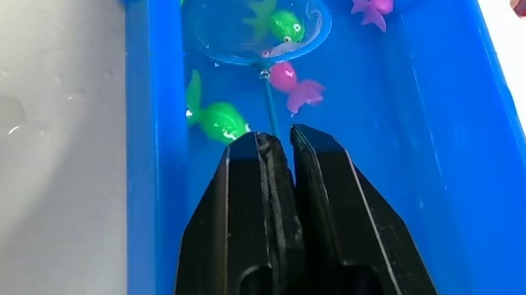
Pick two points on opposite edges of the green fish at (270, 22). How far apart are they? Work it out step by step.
Actual size ≈ 2.8 cm
Opposite edges: (254, 2), (286, 42)
Size in pixels = √((286 − 254)² + (42 − 2)²) = 51 px
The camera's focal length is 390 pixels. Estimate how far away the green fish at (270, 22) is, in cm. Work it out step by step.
Distance from the camera = focal length × actual size ÷ size in pixels = 390 × 2.8 ÷ 51 = 21.4 cm
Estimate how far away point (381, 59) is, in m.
0.26
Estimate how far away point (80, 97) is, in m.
0.17
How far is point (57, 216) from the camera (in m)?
0.15
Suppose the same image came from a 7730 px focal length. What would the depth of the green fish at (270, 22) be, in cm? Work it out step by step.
Distance from the camera = focal length × actual size ÷ size in pixels = 7730 × 2.8 ÷ 51 = 424.4 cm
